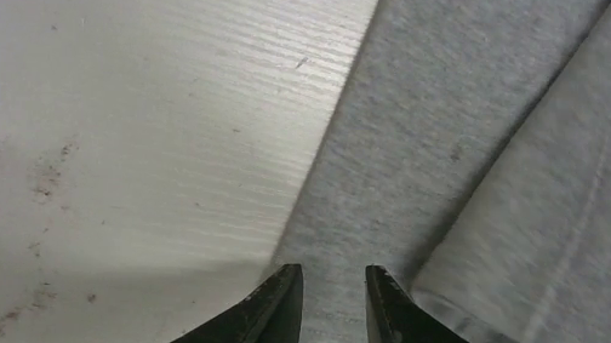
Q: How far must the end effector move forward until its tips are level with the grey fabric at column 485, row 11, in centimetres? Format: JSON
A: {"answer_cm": 10.0}
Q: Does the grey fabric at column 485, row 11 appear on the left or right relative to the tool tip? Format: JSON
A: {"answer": "right"}
